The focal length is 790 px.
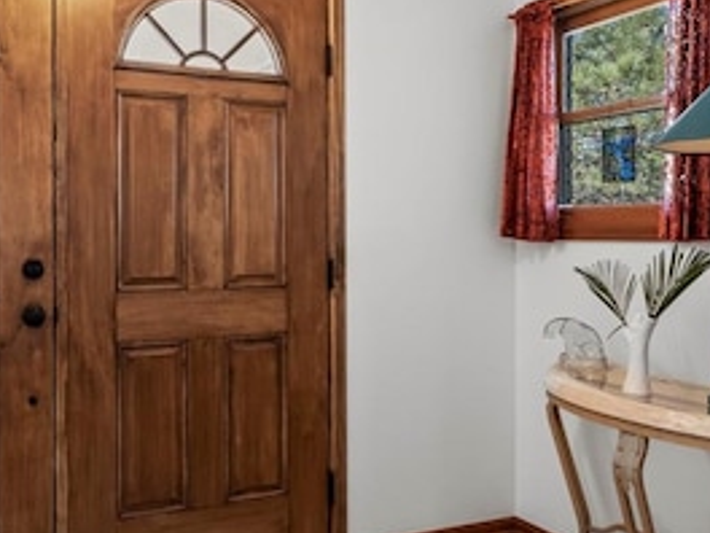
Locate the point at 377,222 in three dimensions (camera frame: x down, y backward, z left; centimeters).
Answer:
(-19, -320, -8)

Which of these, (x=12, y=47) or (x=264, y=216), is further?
(x=264, y=216)

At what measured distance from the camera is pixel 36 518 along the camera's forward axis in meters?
2.56

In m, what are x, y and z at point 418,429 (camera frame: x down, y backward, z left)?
(0.66, -3.33, -0.24)

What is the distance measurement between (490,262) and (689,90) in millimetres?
1132

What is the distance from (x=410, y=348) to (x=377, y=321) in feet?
0.63

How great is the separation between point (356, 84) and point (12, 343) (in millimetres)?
1613

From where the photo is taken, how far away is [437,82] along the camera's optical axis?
10.9ft

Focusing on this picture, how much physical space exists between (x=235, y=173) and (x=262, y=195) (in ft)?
0.45

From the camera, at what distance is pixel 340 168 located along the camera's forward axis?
10.1ft

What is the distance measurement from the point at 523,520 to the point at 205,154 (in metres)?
2.08

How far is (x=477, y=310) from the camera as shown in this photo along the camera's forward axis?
3471mm

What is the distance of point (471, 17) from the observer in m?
3.40

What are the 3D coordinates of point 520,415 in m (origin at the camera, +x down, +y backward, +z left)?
(0.64, -3.57, -0.70)

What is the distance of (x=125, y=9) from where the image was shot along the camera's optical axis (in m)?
2.62

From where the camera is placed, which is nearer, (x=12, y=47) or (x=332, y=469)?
(x=12, y=47)

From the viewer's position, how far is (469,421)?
3.46 meters

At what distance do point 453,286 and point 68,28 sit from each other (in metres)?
1.85

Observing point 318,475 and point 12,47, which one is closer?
point 12,47

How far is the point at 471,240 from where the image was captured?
345 cm

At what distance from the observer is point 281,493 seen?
3.03 m
